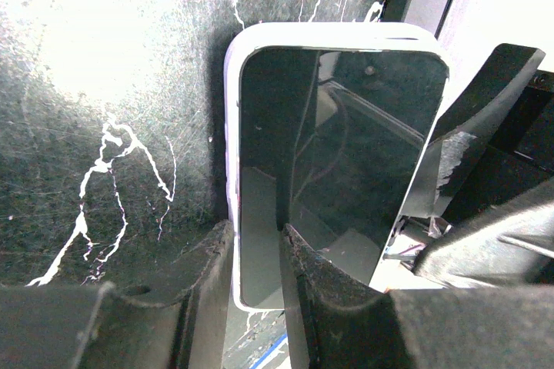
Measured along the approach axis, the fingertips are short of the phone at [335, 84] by 0.7 inches.
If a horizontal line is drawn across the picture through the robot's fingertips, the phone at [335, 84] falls above it.
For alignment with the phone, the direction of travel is right.
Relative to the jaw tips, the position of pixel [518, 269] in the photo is lower.
